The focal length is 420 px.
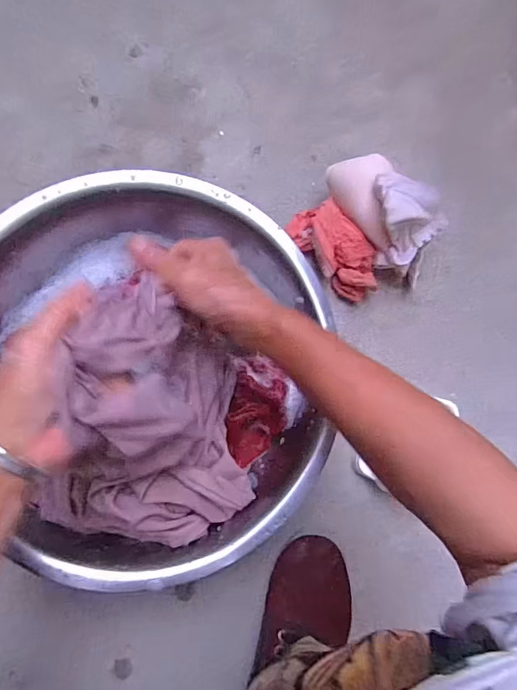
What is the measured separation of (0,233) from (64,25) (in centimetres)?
33.4

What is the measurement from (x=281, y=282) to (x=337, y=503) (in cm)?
26.4

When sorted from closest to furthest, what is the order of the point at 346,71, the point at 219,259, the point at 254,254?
1. the point at 219,259
2. the point at 254,254
3. the point at 346,71

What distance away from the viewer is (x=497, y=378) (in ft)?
1.74

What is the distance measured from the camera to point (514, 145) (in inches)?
23.51

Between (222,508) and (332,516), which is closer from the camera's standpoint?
(222,508)

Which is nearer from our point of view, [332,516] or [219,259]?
[219,259]

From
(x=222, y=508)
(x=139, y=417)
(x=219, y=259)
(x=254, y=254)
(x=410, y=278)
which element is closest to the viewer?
(x=139, y=417)

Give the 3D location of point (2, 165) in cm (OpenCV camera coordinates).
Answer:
(-30.3, -21.3, 49.4)

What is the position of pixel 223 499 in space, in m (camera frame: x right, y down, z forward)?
(-0.031, 0.139, 0.374)

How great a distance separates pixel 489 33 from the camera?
0.60 metres

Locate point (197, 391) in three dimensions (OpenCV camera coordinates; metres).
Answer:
(-0.056, 0.043, 0.384)

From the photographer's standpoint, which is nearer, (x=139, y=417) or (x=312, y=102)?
(x=139, y=417)

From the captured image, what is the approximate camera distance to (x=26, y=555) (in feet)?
1.09

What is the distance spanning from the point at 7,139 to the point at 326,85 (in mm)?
413

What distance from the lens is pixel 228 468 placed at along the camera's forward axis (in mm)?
389

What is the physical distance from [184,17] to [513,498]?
0.64 m

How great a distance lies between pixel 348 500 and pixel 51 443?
1.149 ft

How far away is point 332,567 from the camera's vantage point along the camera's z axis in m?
0.44

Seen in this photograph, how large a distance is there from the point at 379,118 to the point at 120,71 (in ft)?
1.15

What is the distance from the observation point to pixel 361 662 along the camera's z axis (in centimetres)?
15.4

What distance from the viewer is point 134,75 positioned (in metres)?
0.52

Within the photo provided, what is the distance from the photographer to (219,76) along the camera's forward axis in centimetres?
54.2
